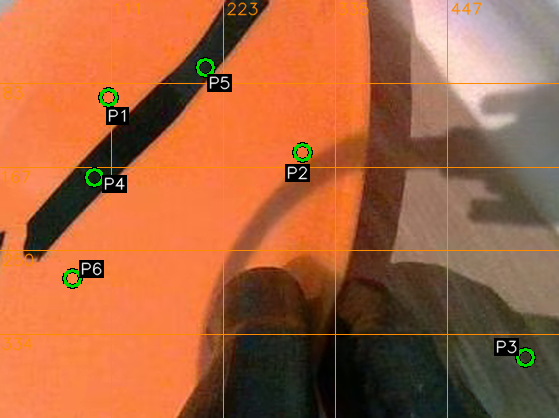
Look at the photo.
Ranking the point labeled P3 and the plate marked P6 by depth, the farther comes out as the plate marked P6.
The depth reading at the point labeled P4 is 17 cm.
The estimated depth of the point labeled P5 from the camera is 16 cm.
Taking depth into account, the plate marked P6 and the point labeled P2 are 7 cm apart.
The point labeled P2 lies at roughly 12 cm from the camera.
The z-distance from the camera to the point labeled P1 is 18 cm.
